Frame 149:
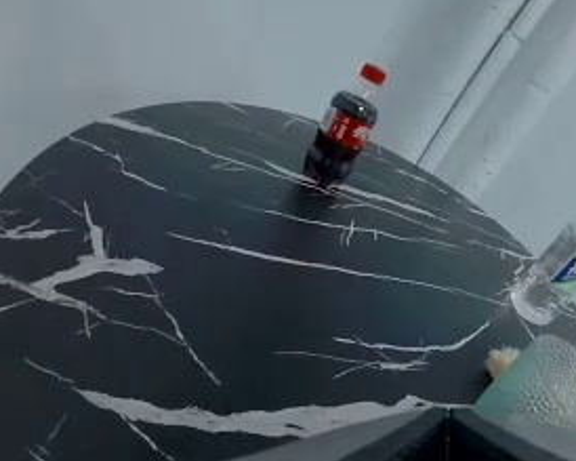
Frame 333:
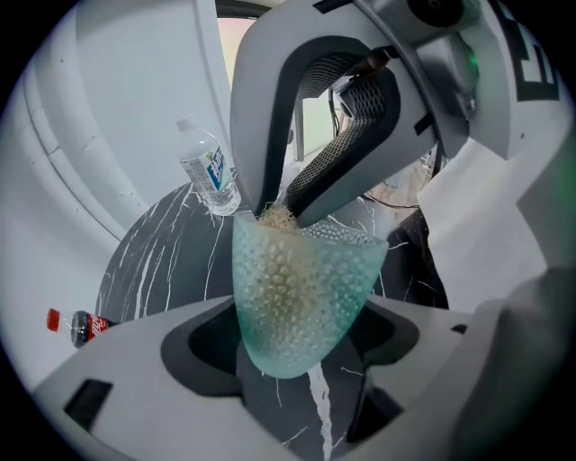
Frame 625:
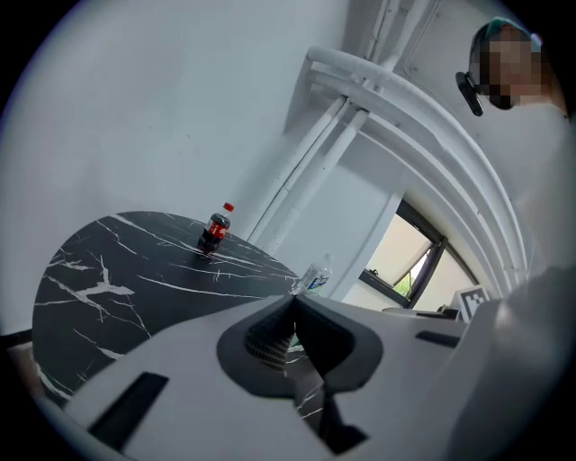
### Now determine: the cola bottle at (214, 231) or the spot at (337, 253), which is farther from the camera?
The spot at (337, 253).

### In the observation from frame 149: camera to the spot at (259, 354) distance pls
Approximately 21.4 centimeters.

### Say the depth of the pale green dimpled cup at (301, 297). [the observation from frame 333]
Approximately 7.2 centimeters.

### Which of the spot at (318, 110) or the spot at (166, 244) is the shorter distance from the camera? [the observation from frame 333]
The spot at (166, 244).

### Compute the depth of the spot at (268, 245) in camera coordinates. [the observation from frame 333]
Approximately 7.0 centimeters.

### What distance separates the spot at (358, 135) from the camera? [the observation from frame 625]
Approximately 95.9 centimeters.

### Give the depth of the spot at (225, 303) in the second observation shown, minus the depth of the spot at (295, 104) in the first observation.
-72.8 centimeters.

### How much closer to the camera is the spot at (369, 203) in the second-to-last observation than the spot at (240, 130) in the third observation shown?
35.4 centimeters.

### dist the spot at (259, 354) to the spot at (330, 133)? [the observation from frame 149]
Approximately 26.7 centimeters.

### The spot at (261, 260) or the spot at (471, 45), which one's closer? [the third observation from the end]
The spot at (261, 260).

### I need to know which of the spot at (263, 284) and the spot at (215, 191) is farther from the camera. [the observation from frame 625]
The spot at (215, 191).

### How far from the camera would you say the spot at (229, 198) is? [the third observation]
Approximately 92.1 centimeters.

